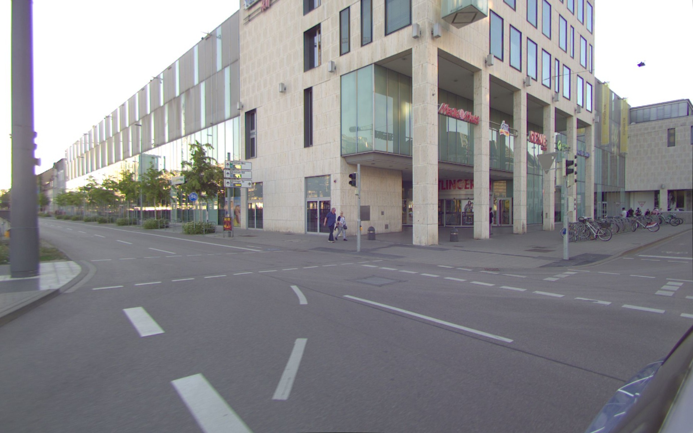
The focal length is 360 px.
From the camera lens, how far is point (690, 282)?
7.74m

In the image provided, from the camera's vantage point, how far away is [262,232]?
2448cm

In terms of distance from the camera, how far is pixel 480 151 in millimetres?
20028

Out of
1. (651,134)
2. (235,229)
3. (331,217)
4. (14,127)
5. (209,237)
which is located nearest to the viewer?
(14,127)

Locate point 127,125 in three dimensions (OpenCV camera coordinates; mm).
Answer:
(-31584, -12352, 52895)

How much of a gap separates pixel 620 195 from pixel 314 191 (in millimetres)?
59491

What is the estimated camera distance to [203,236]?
23.7 m

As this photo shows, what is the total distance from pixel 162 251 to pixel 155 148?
119ft

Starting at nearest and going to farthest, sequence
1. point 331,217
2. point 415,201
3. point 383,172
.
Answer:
point 415,201 < point 331,217 < point 383,172

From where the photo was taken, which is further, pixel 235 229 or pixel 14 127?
pixel 235 229

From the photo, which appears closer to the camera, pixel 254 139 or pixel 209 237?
pixel 209 237

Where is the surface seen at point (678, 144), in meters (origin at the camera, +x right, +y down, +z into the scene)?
(47.70, -9.25, 50.86)

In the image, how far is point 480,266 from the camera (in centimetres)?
1074

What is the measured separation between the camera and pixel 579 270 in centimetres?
979

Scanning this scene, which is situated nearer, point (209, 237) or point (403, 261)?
point (403, 261)

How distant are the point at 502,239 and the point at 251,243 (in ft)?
42.5

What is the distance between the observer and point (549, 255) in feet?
41.9

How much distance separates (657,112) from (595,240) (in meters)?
54.0

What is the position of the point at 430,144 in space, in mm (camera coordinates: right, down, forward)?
(4112, -3048, 16644)

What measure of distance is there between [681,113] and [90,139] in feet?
336

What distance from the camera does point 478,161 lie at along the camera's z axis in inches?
792

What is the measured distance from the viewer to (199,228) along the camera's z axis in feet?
84.7

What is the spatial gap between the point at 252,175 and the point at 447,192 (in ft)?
54.5
